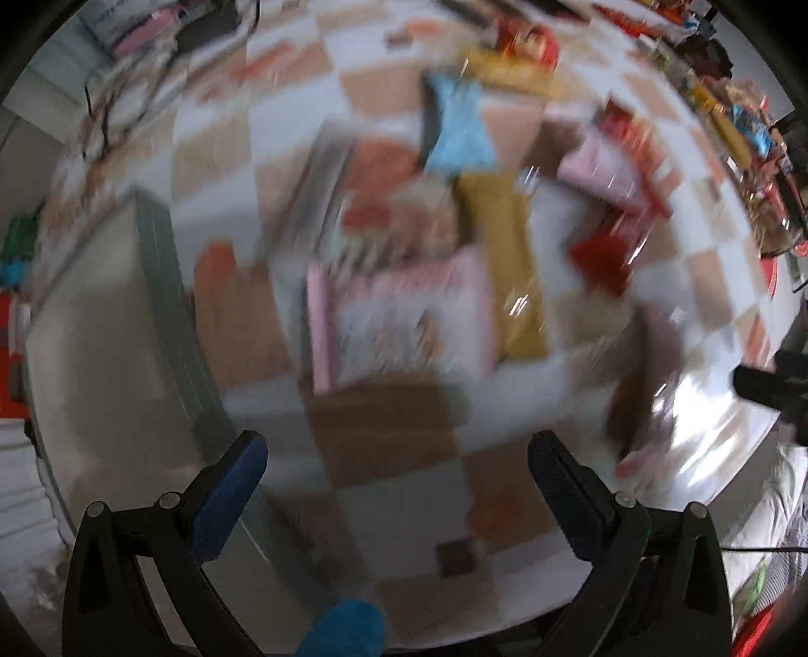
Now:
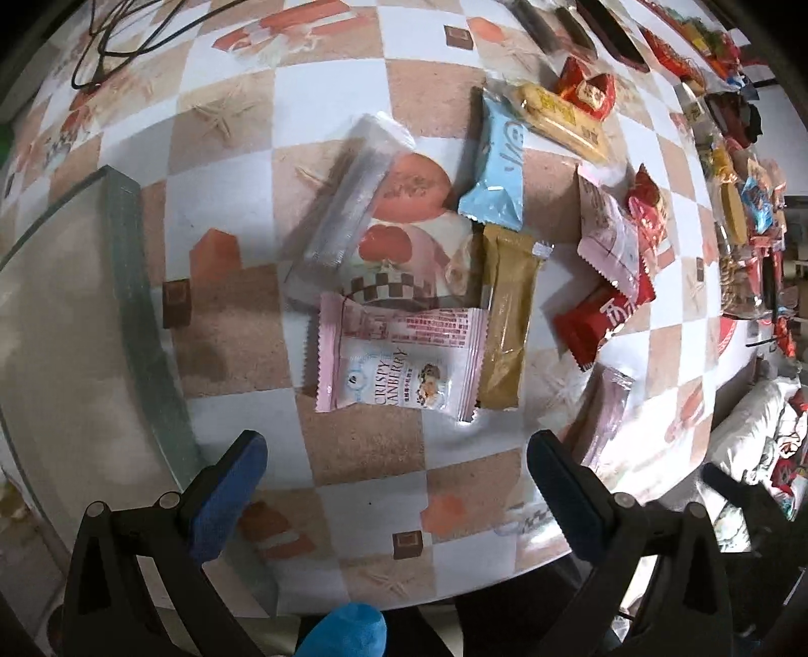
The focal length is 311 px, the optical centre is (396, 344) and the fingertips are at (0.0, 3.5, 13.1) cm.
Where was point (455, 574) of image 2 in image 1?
[524, 592]
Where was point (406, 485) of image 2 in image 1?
[440, 479]
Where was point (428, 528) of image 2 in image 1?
[479, 534]
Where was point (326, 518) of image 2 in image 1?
[352, 532]
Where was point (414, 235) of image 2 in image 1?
[391, 201]
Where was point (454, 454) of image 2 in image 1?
[489, 431]
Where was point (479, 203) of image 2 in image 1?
[447, 159]
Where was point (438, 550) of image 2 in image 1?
[497, 562]
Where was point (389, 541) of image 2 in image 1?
[432, 555]
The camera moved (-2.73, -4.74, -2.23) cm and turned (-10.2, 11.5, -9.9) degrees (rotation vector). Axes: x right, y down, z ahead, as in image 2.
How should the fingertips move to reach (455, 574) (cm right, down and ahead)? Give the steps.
Match in image 1: (524, 592)
Lens distortion: too large to triangulate
Estimated depth ~ 20.7 cm
Right of the camera ~ 5.0 cm
Down from the camera ~ 19.5 cm
From the fingertips = (right, down, depth) - fingertips = (5.0, 19.5, 20.7) - (0.0, 3.5, 13.1) = (5.0, 16.0, 7.6) cm
Between the fingers? no
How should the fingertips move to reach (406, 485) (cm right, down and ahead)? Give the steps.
Match in image 1: (440, 479)
Lens distortion: small
Without the rotation = (440, 479) rotated by (10.2, -11.5, 9.9) degrees = (359, 417)
Shift in y = 417 - 485 = -68 px
Pixels from centre = 417 - 344 = 73 px
Depth = (focal length * move down - pixels from centre * move ahead) / shift = (311 * (-4.74) - 73 * (-2.23)) / (-68) = (-1474.14 - (-162.79)) / (-68) = -1311.35 / (-68) = 19.3 cm
Right of the camera ~ 0.7 cm
Down from the camera ~ 9.4 cm
From the fingertips = (right, down, depth) - fingertips = (0.7, 9.4, 19.3) - (0.0, 3.5, 13.1) = (0.7, 5.9, 6.2) cm
Between the fingers? no
